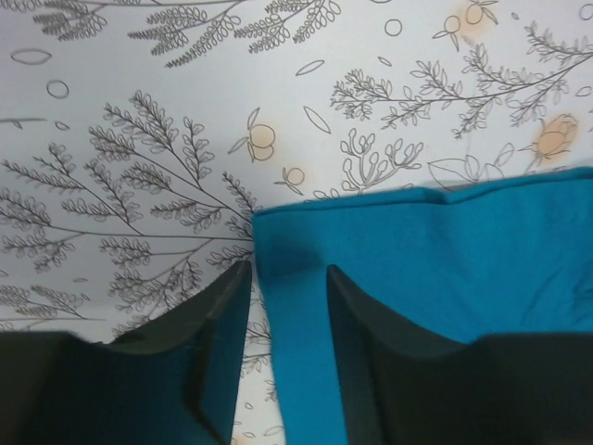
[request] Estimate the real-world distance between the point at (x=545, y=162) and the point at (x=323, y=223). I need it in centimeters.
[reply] 10.5 cm
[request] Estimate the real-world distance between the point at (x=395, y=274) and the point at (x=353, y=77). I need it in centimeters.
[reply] 8.8 cm
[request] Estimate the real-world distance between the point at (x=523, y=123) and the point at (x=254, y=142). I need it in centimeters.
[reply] 11.4 cm
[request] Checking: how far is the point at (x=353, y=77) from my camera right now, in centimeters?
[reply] 13.3 cm
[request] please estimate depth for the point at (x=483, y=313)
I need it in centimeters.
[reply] 18.3 cm
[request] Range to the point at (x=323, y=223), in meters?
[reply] 0.152 m
